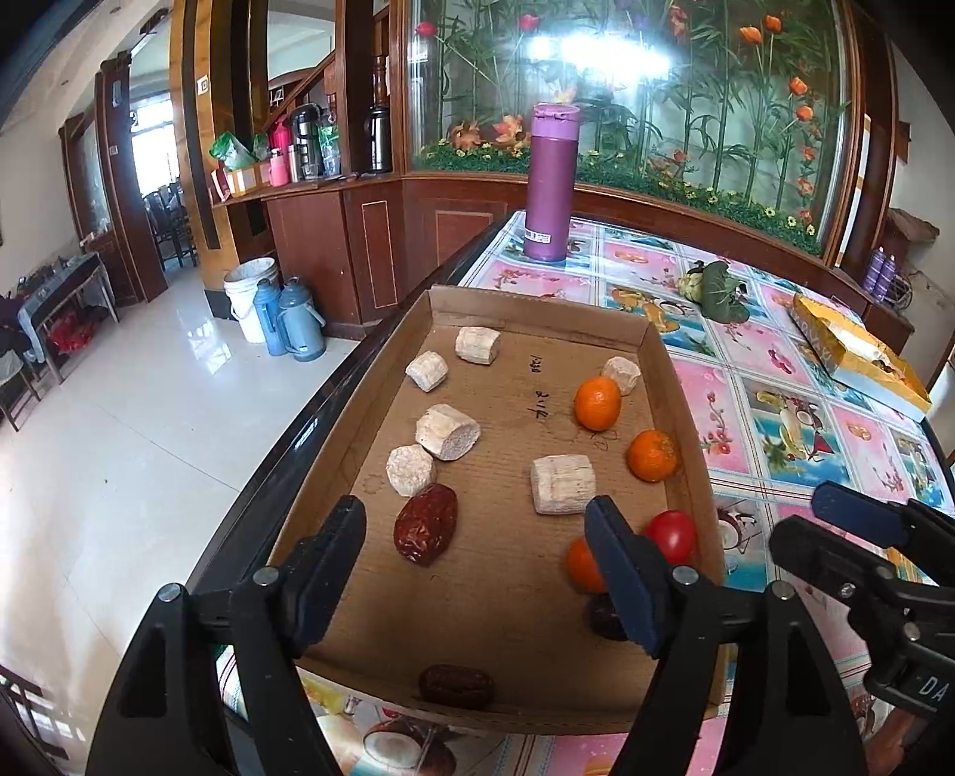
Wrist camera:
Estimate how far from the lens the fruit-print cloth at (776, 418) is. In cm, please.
25.6 cm
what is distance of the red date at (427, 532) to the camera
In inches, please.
6.4 in
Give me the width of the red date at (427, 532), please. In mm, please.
29 mm
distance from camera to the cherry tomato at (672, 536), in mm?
156 mm
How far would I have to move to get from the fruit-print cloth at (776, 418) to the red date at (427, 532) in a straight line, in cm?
32.0 cm
